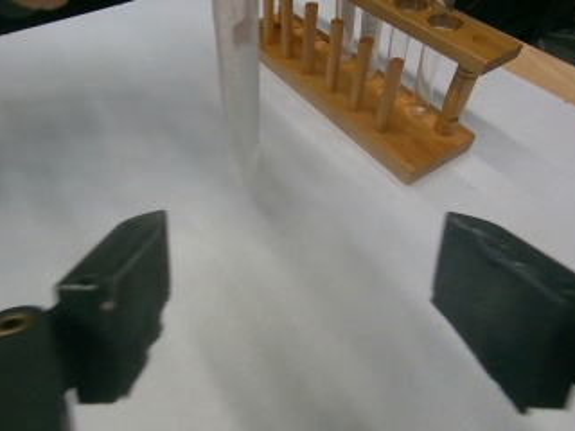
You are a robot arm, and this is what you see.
**the depth at the spot at 101,320? In inches, please.**
approx. 2.5 inches

**the depth at the spot at 169,324? In inches, please.**
approx. 8.5 inches

**the depth at the hanging tube at 238,81? In inches, please.**
approx. 6.3 inches

